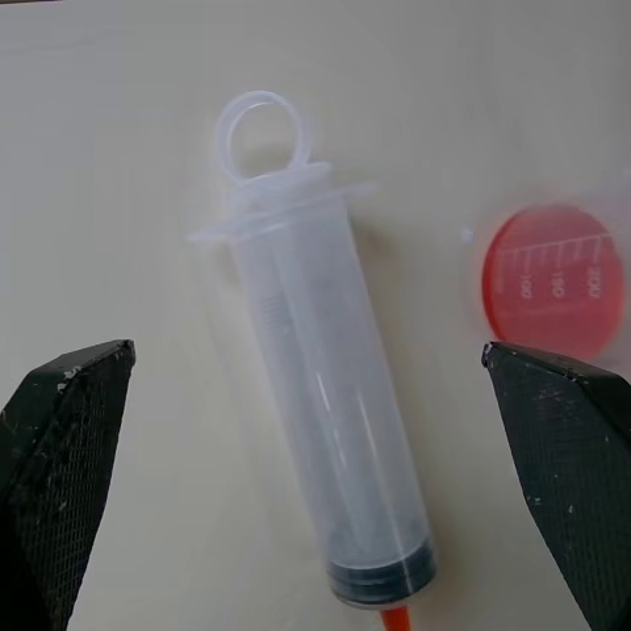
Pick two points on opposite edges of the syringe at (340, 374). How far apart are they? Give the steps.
Actual size ≈ 16.8 cm
Endpoints: (229, 102), (426, 584)
Size in pixels = √((426 - 229)² + (584 - 102)²) = 521 px
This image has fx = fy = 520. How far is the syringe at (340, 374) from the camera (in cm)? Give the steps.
Depth = focal length · actual size / size in pixels = 520 · 16.8 / 521 = 16.8 cm
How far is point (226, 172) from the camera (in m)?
0.166
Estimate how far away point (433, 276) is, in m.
0.186
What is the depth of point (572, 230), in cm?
20.0
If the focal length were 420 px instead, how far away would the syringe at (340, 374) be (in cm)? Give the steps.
Depth = focal length · actual size / size in pixels = 420 · 16.8 / 521 = 13.5 cm
